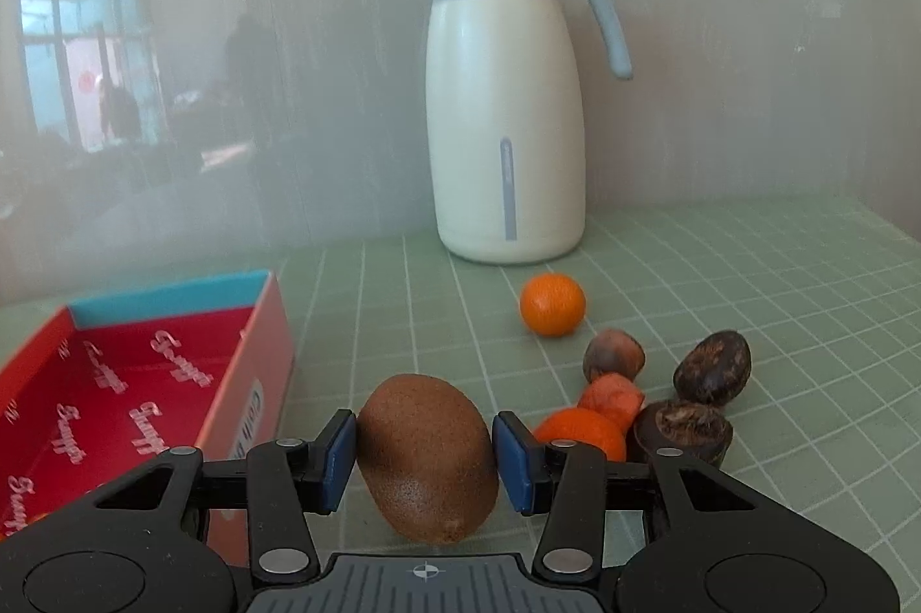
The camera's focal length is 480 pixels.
<question>Someone named the side of the kiwi at x=426, y=456 that the small brown fruit at x=613, y=354 is on and got it wrong. Which side did they name, right or left?</question>
<answer>Left.</answer>
<question>A horizontal line sweeps up the photo from the bottom edge. Which of the small brown fruit at x=613, y=354 or the white jug at x=507, y=104 does it touch first?</question>
<answer>The small brown fruit.</answer>
<question>Is it correct to say that the kiwi at x=426, y=456 sits farther from the camera than the bright orange at x=552, y=304?</question>
<answer>No.</answer>
